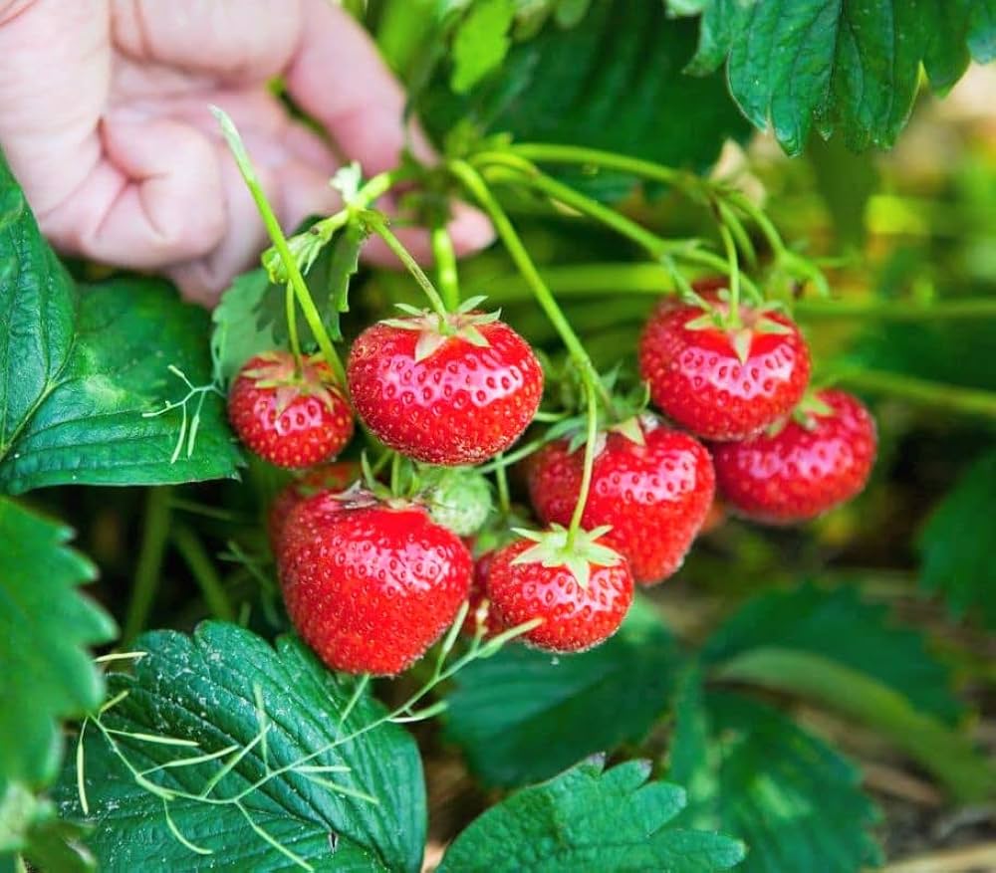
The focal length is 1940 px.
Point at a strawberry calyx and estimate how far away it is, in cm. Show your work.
Pixel: (444, 326)
Opposite edges: (380, 323), (500, 317)
Apparent size = √((500 − 380)² + (323 − 317)²) = 120 px
True size ≈ 1.9 cm
Distance from the camera = focal length × true size / apparent size = 1940 × 1.9 / 120 = 30.7 cm
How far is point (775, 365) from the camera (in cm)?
33.5
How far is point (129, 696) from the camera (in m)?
0.331
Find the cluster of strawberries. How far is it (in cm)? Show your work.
Pixel: (473, 418)
Opposite edges: (274, 523), (867, 413)
Apparent size = √((867 − 274)² + (523 − 413)²) = 603 px
True size ≈ 10.2 cm
Distance from the camera = focal length × true size / apparent size = 1940 × 10.2 / 603 = 32.8 cm
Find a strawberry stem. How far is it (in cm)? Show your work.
Pixel: (610, 217)
Opposite edges: (480, 153), (755, 289)
Apparent size = √((755 − 480)² + (289 − 153)²) = 307 px
True size ≈ 5.6 cm
Distance from the camera = focal length × true size / apparent size = 1940 × 5.6 / 307 = 35.4 cm
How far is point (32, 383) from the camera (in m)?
0.330
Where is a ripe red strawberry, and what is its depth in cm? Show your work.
Pixel: (445, 386)
Opposite edges: (348, 376), (541, 396)
Apparent size = √((541 − 348)² + (396 − 376)²) = 194 px
True size ≈ 3.1 cm
Distance from the camera = focal length × true size / apparent size = 1940 × 3.1 / 194 = 31.0 cm
